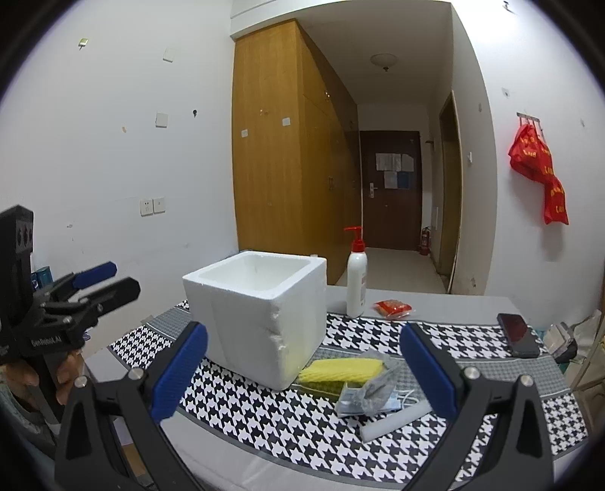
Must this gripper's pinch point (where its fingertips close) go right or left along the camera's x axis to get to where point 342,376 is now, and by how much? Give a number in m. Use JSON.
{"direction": "right", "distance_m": 0.051}

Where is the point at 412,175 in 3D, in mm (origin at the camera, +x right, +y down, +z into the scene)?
(1812, -1357, 3357)

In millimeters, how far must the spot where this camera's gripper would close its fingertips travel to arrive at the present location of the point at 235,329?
202

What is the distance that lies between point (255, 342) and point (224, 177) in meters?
1.600

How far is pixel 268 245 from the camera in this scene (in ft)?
5.788

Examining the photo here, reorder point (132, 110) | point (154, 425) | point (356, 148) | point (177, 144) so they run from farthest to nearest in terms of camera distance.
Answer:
point (356, 148) → point (177, 144) → point (132, 110) → point (154, 425)

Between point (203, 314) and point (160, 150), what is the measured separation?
4.057 feet

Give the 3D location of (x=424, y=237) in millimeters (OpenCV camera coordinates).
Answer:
(1972, -327, 3396)

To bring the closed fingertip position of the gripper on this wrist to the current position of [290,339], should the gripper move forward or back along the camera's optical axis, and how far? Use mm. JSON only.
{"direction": "forward", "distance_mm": 168}

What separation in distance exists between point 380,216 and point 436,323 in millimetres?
3587

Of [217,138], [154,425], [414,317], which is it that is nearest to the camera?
[154,425]

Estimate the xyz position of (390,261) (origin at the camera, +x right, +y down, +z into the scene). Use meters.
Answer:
(1.285, 0.065, 3.230)

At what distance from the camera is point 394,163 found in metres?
3.419

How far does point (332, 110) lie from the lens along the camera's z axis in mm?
2079

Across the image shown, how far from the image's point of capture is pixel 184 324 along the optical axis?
0.482 meters

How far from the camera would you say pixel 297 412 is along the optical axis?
0.264 metres

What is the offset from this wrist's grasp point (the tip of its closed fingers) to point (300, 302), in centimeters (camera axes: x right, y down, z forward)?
(-0.4, 2.6, 18.8)

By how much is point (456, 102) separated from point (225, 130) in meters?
2.033

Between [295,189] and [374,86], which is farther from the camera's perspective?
[374,86]

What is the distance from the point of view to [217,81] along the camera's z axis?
4.328ft

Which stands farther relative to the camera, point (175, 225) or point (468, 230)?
point (468, 230)

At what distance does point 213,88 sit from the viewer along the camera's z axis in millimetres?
1308

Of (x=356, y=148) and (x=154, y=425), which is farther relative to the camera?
(x=356, y=148)

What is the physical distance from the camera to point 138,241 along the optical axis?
102.7cm

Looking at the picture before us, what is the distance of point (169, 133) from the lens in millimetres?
1095

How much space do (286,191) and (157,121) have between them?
1.006 m

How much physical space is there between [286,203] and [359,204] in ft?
7.593
